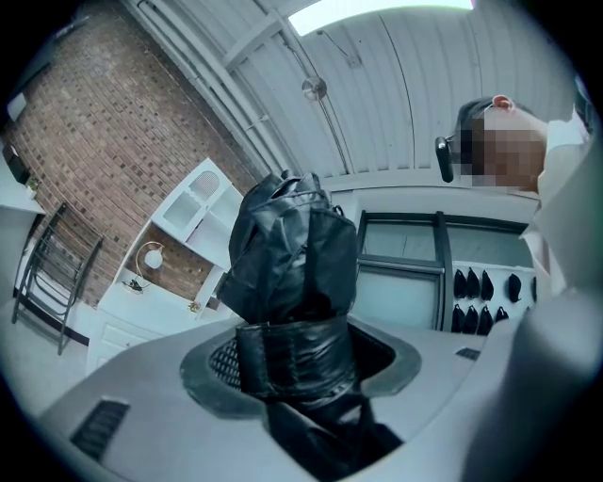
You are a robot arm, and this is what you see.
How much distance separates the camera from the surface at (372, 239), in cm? 172.7
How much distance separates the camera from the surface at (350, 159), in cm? 157.2
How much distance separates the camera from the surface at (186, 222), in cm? 90.5
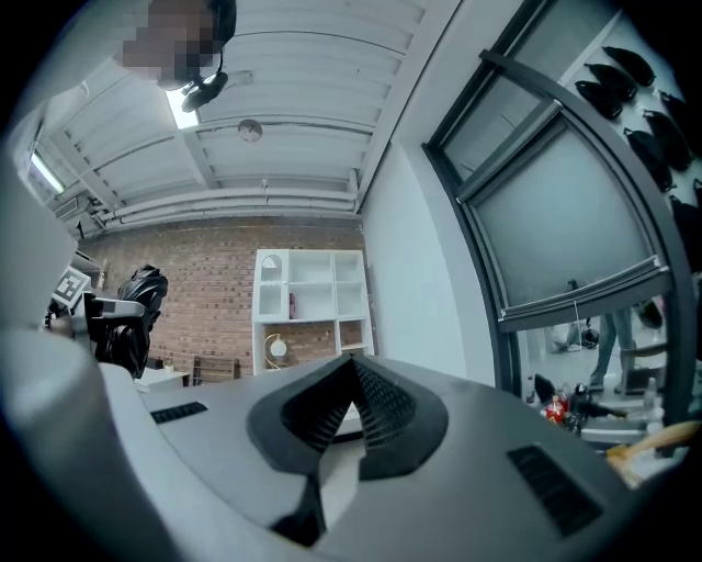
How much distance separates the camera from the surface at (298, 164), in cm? 166.1
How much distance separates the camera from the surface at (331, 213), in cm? 209.2
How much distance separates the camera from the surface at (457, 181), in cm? 114.1
